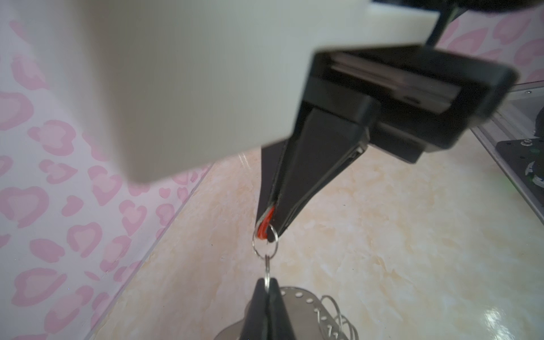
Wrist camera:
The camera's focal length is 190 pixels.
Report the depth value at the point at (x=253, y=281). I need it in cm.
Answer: 34.1 cm.
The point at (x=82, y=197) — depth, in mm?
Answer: Somewhere near 390 mm.
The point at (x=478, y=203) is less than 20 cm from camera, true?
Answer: Nope
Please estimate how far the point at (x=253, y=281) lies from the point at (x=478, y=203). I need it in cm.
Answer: ~39.5 cm
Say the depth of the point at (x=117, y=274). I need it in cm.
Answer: About 44.1 cm.
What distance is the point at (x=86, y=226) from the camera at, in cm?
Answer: I'd estimate 39.5 cm.
